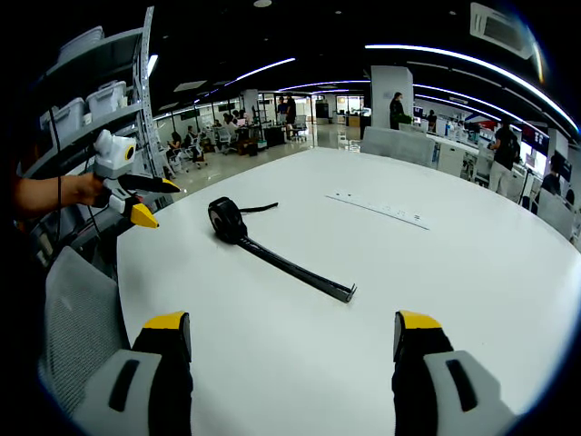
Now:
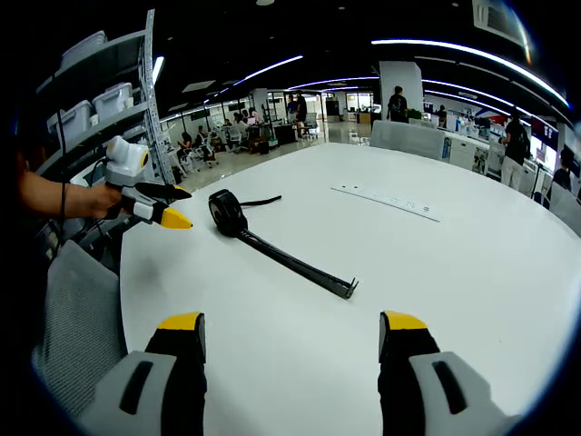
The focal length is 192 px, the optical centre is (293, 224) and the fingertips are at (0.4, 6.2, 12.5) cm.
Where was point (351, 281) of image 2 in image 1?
[351, 286]
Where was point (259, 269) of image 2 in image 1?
[260, 275]
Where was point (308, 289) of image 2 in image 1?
[309, 295]
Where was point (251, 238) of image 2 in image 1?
[251, 245]
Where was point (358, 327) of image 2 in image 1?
[356, 333]
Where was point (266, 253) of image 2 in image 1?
[268, 260]
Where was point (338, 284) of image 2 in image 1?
[338, 290]
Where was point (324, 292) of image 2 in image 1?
[325, 297]
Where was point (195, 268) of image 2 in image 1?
[194, 273]
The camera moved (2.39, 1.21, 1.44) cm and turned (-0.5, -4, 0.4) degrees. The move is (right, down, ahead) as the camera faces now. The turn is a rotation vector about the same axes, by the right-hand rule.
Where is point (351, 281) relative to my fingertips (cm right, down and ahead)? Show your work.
In image 1: (351, 286)
Lens distortion: too large to triangulate
Depth by eye ≈ 25.0 cm
Right of the camera ≈ 8.0 cm
Down from the camera ≈ 7.8 cm
Offset = (right, down, depth) − fingertips = (8.0, 7.8, 25.0) − (0.4, 6.2, 12.5) = (7.6, 1.6, 12.5) cm
Between the fingers? no
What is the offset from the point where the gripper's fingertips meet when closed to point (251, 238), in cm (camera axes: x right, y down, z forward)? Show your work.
In image 1: (251, 245)
Lens distortion: small
With the camera's turn undone = (251, 245) rotated by (0.5, 4, -0.4) degrees = (265, 243)
Parallax in x = 265 − 251 = 14 px
Pixels from centre = 265 − 293 = -28 px
Depth = (focal length × move right − pixels from centre × move ahead) ÷ parallax = (192 × 2.39 − (-28) × 1.44) ÷ 14 = (458.88 − (-40.32)) ÷ 14 = 499.2 ÷ 14 = 35.7 cm
Right of the camera ≈ -8.0 cm
Down from the camera ≈ 2.6 cm
Offset = (right, down, depth) − fingertips = (-8.0, 2.6, 35.7) − (0.4, 6.2, 12.5) = (-8.4, -3.6, 23.2) cm
Between the fingers? no
